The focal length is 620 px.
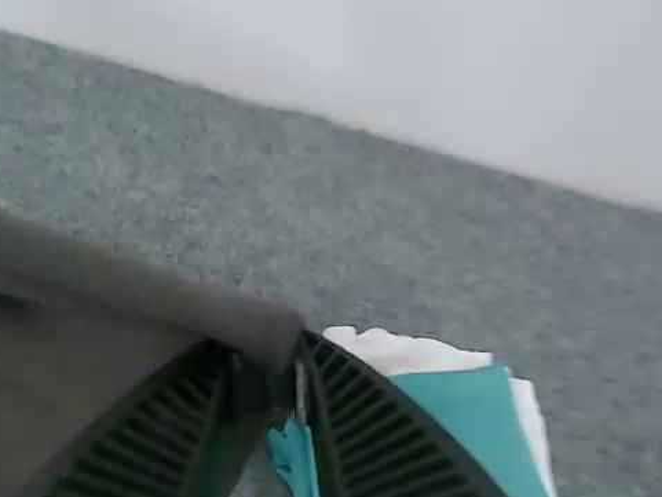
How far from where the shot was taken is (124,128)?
0.447 m

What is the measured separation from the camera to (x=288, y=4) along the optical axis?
18.19 inches

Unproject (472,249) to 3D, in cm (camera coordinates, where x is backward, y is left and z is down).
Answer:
(-48.8, -10.9, 0.1)

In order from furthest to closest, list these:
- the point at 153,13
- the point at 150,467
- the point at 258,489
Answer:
the point at 153,13 → the point at 258,489 → the point at 150,467

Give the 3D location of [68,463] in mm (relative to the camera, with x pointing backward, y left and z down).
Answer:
(-85, 35, 29)

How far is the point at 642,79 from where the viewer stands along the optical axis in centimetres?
52.6

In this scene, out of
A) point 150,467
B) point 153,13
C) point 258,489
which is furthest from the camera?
point 153,13

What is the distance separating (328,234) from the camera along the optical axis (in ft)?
1.482

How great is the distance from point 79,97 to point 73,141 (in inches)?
1.67

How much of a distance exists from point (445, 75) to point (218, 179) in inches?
8.43

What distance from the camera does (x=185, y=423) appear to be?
0.098 metres

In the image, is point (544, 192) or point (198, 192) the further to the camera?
point (544, 192)

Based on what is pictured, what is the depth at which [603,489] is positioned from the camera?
1.362 ft

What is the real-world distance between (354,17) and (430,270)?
0.201 meters

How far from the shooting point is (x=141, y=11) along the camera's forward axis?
466 mm

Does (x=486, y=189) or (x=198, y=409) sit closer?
(x=198, y=409)

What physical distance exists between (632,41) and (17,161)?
0.465 metres

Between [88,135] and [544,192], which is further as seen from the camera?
[544,192]

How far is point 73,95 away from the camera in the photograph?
44.9 cm

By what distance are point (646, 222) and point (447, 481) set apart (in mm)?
549

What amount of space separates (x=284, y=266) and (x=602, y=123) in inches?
13.12

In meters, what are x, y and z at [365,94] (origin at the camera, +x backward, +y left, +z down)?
(-0.535, -0.030, -0.133)

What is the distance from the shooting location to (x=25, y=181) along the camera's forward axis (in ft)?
1.319
